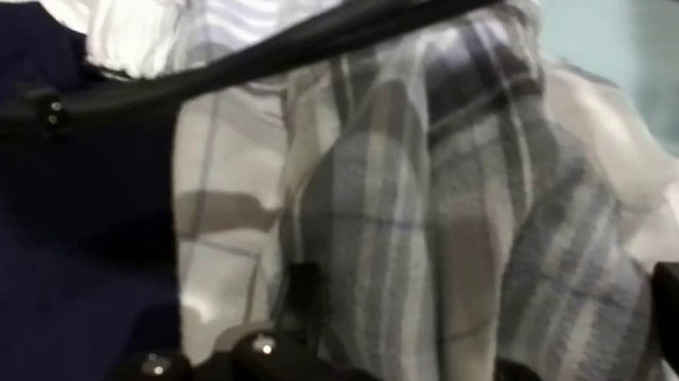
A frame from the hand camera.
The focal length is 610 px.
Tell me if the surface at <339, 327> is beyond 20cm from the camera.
no

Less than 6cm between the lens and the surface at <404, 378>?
no

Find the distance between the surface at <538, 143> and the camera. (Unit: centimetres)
It's roughly 14.8cm from the lens.

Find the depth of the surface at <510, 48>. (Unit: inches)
6.0in or so.

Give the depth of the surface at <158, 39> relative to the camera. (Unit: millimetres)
Close to 264mm.

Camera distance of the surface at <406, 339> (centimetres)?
Close to 14.2cm.

